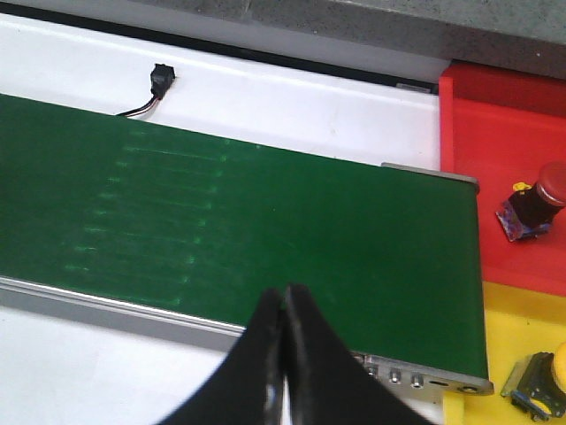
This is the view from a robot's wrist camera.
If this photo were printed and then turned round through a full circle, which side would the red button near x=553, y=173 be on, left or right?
Right
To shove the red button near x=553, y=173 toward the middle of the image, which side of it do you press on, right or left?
Right
